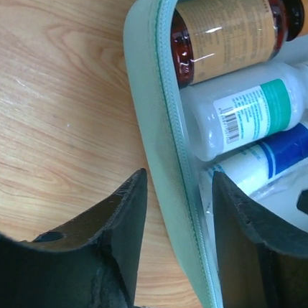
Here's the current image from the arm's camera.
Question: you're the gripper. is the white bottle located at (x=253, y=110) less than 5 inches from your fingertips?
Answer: yes

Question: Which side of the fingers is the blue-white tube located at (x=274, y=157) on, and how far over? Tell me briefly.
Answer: Roughly 2.4 inches right for the blue-white tube located at (x=274, y=157).

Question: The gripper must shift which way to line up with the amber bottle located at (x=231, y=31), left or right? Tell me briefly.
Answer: Should be right.

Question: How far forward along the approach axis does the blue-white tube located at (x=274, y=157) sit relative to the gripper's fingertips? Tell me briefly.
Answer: 1.5 inches in the pointing direction.

